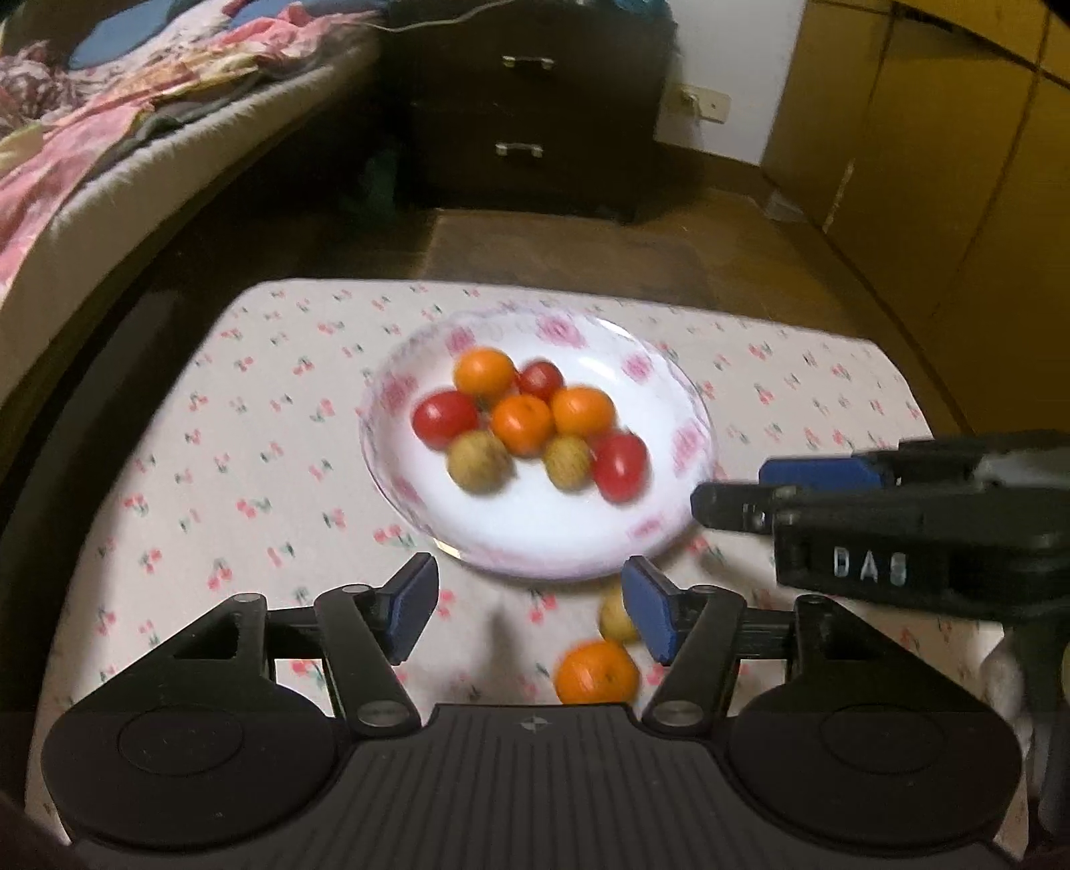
The white flowered plate measures 180 mm across.
Straight-line distance, the cherry-print cloth at (247, 487) to the white flowered plate at (529, 530): 158 mm.
A gripper closing on the small yellow fruit at (566, 457) needs an opening of about 24 mm.
The camera is separated from the cherry-print cloth by 244 mm.
Seen from the camera, the small yellow fruit at (566, 457) lies at a depth of 248 mm.
